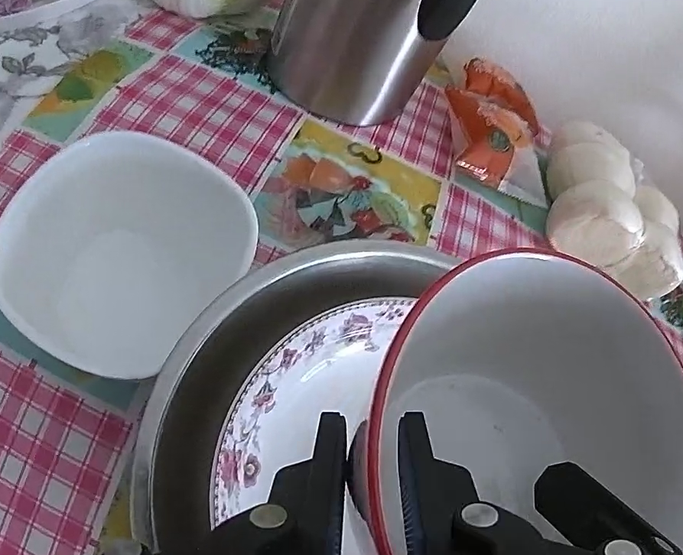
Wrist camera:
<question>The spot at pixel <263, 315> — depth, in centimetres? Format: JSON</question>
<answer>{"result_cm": 18.4}</answer>
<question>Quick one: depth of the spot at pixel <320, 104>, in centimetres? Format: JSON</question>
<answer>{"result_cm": 33.3}</answer>
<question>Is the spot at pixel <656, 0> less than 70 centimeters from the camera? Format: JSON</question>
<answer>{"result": true}</answer>
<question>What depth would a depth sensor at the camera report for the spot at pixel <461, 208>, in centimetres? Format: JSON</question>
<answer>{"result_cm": 34.1}</answer>
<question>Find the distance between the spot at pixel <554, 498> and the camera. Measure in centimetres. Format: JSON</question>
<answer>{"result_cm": 11.8}</answer>
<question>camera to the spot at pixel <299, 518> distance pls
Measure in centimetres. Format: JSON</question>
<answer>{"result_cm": 7.8}</answer>
